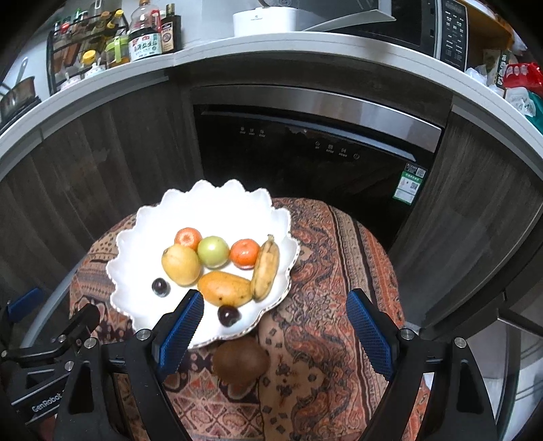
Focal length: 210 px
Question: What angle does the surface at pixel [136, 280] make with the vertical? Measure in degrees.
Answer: Approx. 44°

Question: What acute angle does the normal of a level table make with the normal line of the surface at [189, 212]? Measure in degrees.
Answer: Approx. 45°

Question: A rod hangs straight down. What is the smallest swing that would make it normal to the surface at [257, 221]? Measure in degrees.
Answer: Approx. 51°

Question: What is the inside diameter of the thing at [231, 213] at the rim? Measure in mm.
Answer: Approx. 267 mm

